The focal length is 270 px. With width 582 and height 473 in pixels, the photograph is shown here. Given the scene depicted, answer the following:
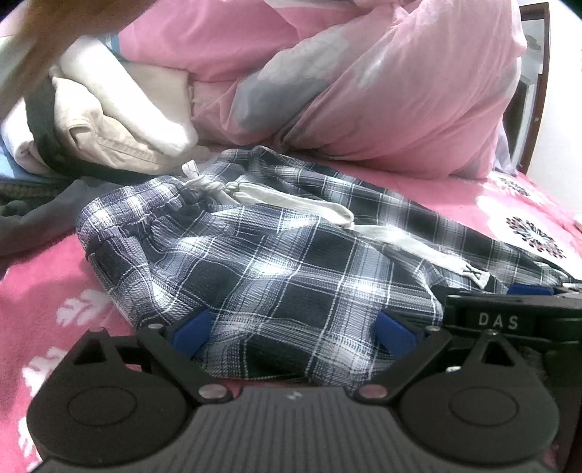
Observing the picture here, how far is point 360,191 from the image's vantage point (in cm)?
28.5

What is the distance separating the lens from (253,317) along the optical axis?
0.135 metres

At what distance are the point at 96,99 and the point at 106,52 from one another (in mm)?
101

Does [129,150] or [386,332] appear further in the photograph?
[129,150]

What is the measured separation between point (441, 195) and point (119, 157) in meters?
0.454

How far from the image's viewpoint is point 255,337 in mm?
121

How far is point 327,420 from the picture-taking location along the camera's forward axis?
5.0cm

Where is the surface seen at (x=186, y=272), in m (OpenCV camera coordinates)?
(-0.064, 0.014, 0.156)

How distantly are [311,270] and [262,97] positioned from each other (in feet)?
0.854

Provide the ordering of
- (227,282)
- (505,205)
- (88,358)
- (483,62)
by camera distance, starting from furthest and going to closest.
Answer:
(505,205) → (483,62) → (227,282) → (88,358)

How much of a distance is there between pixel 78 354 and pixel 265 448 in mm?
72

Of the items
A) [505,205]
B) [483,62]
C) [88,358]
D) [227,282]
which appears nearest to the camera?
[88,358]

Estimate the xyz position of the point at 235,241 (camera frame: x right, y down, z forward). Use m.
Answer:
(-0.041, -0.006, 0.192)

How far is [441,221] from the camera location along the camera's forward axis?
25.4 cm

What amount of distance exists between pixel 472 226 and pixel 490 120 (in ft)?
0.702

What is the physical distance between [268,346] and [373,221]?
19.2cm

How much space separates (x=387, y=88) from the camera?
268 millimetres

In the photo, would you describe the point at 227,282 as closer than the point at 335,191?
Yes

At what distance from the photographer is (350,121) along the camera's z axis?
0.322 metres

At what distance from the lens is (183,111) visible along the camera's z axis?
0.380 m

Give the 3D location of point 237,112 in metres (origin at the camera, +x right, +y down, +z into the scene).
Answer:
(-0.077, -0.195, 0.346)

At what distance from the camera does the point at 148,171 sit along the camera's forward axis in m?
0.296
